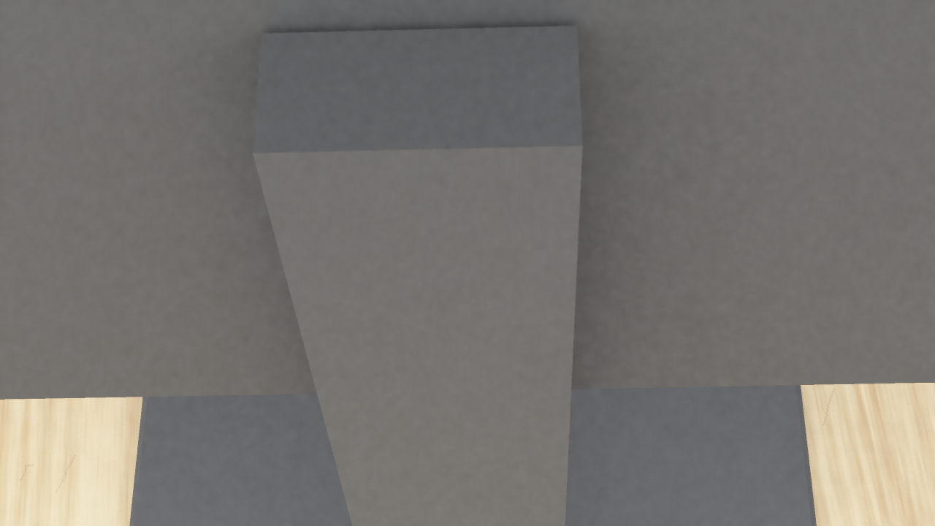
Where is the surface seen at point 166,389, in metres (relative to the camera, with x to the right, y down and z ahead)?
(-0.076, 0.032, 0.418)

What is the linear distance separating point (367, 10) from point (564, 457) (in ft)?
0.469

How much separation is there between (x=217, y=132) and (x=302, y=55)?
1.54 inches

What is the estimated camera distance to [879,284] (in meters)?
0.372

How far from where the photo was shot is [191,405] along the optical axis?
55.2 cm

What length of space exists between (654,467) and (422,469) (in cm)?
15.8

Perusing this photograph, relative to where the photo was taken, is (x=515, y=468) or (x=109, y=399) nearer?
(x=515, y=468)

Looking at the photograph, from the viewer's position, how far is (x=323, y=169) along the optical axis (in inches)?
11.06

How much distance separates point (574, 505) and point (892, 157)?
231 millimetres

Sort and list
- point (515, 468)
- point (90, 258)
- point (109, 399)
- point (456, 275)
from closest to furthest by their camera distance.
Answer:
point (456, 275) < point (90, 258) < point (515, 468) < point (109, 399)

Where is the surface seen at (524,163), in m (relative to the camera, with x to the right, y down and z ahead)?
(0.010, -0.017, 0.279)

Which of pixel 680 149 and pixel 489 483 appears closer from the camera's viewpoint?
pixel 680 149

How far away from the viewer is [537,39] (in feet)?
0.939

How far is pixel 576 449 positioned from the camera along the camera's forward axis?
1.770ft

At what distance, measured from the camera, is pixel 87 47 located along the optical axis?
0.967ft

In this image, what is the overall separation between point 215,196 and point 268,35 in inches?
2.32

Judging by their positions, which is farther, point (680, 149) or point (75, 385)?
point (75, 385)

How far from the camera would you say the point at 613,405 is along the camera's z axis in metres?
0.547

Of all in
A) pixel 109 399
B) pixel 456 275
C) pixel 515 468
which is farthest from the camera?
pixel 109 399

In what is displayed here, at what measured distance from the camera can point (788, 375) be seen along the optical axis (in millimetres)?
412

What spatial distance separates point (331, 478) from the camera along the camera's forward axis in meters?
0.538

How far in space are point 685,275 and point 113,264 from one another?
126 mm

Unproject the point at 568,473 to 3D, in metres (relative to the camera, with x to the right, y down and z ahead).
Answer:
(0.033, 0.068, 0.536)
